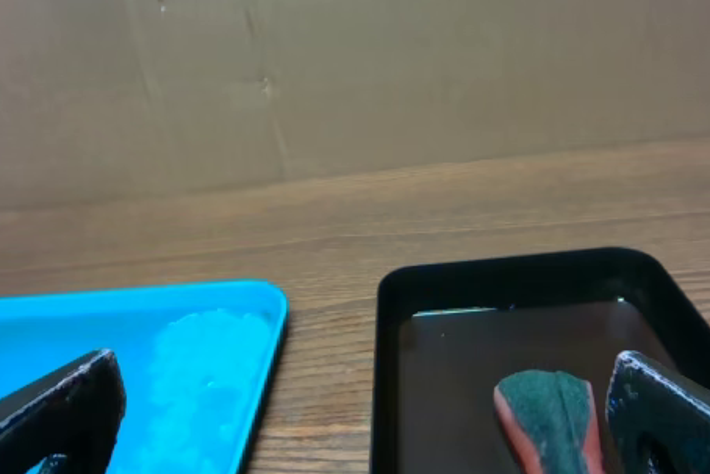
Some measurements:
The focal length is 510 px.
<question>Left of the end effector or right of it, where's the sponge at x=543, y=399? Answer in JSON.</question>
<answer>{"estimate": "right"}</answer>
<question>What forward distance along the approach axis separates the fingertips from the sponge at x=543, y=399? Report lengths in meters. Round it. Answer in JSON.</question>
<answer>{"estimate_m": 0.12}</answer>
